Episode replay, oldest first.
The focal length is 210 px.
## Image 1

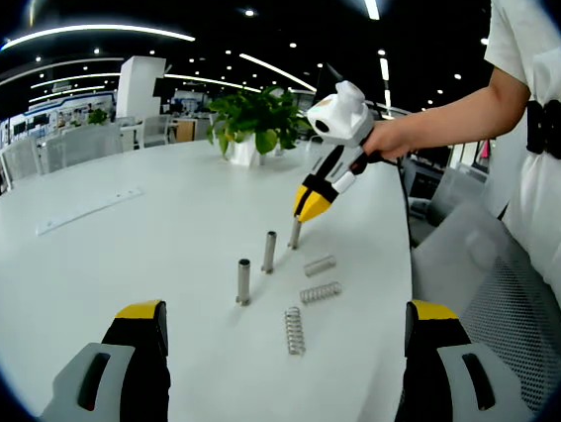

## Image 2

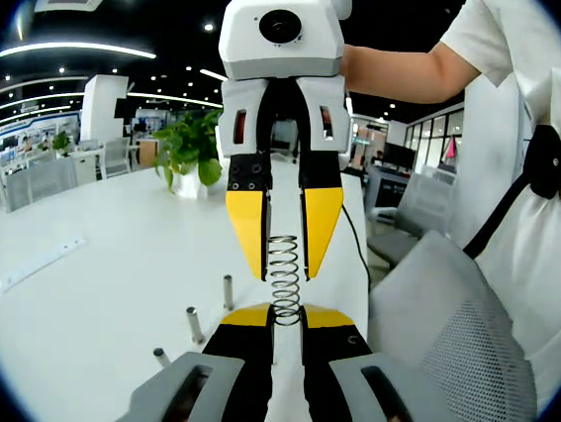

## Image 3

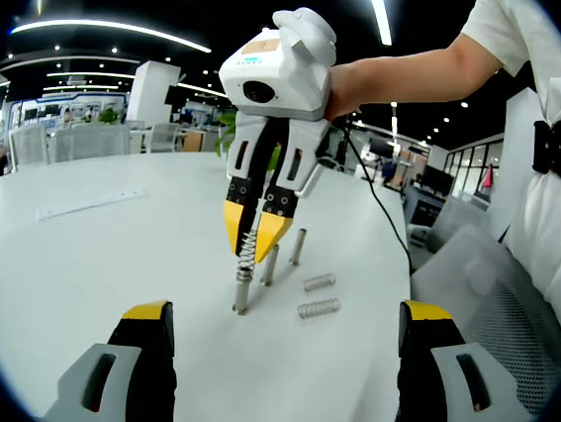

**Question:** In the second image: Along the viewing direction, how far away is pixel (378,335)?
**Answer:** Approx. 24.7 cm.

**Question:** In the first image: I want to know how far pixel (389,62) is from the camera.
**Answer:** Approx. 321.4 cm.

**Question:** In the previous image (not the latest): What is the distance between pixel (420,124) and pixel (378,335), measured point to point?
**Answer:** Approx. 628.0 cm.

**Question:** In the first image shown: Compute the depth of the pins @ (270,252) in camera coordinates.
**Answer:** Approx. 25.2 cm.

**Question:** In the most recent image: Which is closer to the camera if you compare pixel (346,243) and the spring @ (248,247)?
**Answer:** The spring @ (248,247).

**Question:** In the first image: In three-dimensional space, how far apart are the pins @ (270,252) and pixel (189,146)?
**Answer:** Approx. 94.7 cm.

